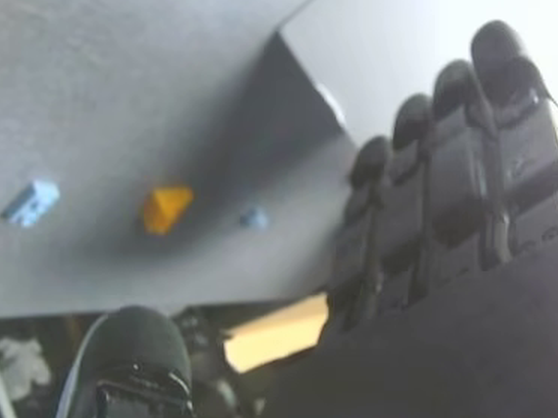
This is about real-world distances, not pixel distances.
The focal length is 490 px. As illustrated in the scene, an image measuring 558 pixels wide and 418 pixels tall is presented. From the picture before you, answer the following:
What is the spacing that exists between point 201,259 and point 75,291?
0.417ft

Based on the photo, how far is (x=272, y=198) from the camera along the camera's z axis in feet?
1.724

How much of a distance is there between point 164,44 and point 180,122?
2.75 inches

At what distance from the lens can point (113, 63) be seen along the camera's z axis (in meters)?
0.289

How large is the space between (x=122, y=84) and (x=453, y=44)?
188 mm

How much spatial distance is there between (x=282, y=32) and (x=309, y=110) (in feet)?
0.346

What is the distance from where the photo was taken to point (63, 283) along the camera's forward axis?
0.476 m

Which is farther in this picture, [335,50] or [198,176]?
[198,176]

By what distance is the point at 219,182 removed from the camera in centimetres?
44.7

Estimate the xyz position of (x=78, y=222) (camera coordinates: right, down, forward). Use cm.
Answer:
(-14.8, 1.1, 40.6)

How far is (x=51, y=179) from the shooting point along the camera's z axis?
349 millimetres

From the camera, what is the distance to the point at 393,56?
10.76 inches

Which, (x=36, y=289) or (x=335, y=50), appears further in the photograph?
(x=36, y=289)

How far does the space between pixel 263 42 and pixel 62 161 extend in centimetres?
14.6

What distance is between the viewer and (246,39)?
1.032 ft

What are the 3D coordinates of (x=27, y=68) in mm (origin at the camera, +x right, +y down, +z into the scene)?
(-121, -69, 270)

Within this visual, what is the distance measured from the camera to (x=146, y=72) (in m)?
0.305

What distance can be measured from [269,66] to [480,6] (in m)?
0.146

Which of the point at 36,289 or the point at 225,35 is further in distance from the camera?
the point at 36,289

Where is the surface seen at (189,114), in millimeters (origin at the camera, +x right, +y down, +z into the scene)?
(-59, -64, 352)

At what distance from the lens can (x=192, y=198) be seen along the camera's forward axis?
0.452 m
